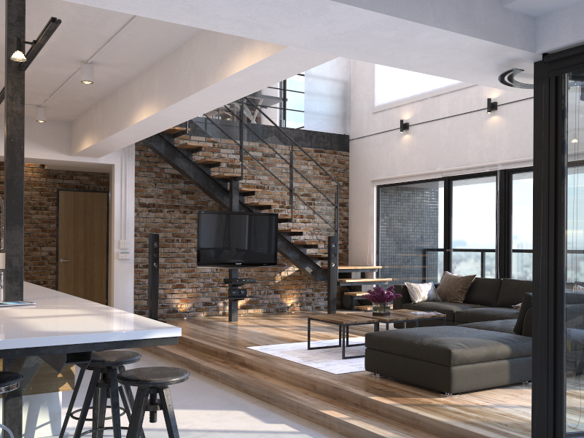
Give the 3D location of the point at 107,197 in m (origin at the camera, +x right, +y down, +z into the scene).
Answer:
(-3.00, -0.35, 10.69)

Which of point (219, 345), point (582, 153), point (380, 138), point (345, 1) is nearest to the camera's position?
point (345, 1)

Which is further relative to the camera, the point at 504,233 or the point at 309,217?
the point at 309,217

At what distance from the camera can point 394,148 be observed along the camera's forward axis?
32.8 feet

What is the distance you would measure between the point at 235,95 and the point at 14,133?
1.69 meters

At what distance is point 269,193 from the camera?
33.5ft

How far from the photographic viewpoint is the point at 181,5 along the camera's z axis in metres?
2.74

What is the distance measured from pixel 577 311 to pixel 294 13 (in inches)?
79.1

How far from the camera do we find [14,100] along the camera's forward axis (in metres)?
4.03

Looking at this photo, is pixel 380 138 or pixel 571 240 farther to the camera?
pixel 380 138

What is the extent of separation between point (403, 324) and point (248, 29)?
5515 millimetres

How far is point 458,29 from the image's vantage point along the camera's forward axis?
119 inches

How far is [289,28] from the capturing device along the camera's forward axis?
2991mm

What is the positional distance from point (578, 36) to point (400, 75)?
697 cm

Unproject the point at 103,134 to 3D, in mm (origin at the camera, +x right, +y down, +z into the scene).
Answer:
(-2075, -931, 7295)

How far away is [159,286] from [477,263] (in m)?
4.45

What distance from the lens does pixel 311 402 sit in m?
4.72

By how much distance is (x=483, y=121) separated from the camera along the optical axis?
8.46 m

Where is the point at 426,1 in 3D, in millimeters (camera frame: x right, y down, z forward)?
(606, -977, 2919)

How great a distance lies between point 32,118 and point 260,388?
5.21 metres

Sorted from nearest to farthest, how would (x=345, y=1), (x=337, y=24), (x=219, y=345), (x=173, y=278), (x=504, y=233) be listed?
(x=345, y=1)
(x=337, y=24)
(x=219, y=345)
(x=504, y=233)
(x=173, y=278)

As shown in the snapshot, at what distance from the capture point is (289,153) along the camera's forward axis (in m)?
9.30
